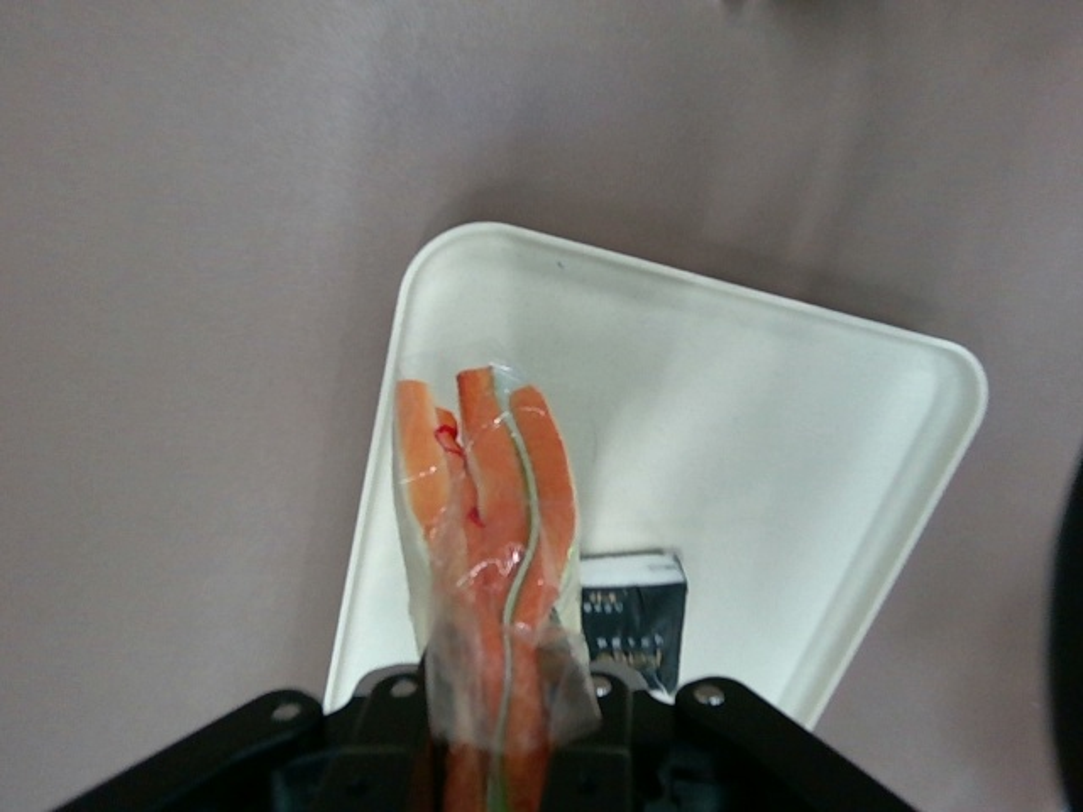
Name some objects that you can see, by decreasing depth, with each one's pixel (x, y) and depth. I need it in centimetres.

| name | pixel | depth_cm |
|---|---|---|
| white plastic tray | [794, 455] | 30.6 |
| black small box | [633, 604] | 29.5 |

